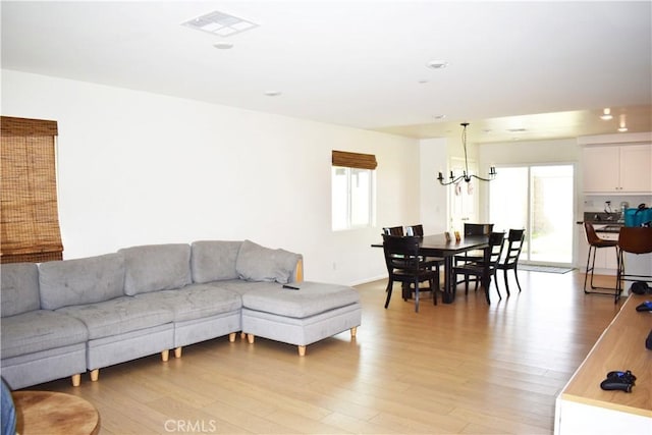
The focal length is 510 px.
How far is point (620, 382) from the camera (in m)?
2.066
